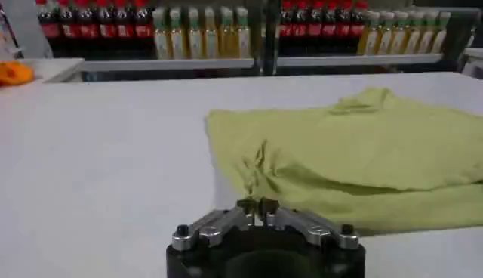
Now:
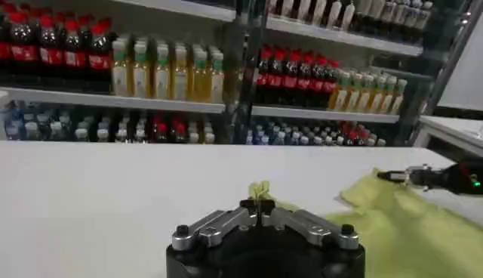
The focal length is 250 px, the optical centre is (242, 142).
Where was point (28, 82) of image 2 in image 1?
[94, 55]
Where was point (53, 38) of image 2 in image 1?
[108, 16]
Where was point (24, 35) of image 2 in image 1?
[88, 16]
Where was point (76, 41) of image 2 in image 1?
[125, 16]
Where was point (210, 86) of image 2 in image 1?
[238, 42]
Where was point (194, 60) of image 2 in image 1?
[222, 19]
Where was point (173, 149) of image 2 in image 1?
[201, 82]
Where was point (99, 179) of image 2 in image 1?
[148, 98]
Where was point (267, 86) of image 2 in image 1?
[292, 37]
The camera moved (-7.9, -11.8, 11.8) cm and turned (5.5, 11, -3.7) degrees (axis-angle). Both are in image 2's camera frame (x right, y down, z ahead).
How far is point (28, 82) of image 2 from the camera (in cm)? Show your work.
Same point in image 1: (94, 55)
Lens distortion: small
Corrected for the turn = (94, 55) rotated by (-5.5, -11, 3.7) degrees = (33, 59)
Disparity in y = 59 − 82 = -23 px
Pixels from centre = 59 − 142 = -83 px
Depth = (focal length × move down − pixels from centre × move ahead) / disparity = (250 × (-11.8) − (-83) × 11.8) / (-23) = (-2950 − (-979.4)) / (-23) = -1970.6 / (-23) = 85.7 cm
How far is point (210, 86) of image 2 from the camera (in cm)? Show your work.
Same point in image 1: (238, 42)
Lens distortion: small
Corrected for the turn = (238, 42) rotated by (-5.5, -11, 3.7) degrees = (196, 66)
Disparity in y = 66 − 86 = -20 px
Pixels from centre = 66 − 142 = -76 px
Depth = (focal length × move down − pixels from centre × move ahead) / disparity = (250 × (-11.8) − (-76) × 11.8) / (-20) = (-2950 − (-896.8)) / (-20) = -2053.2 / (-20) = 102.7 cm
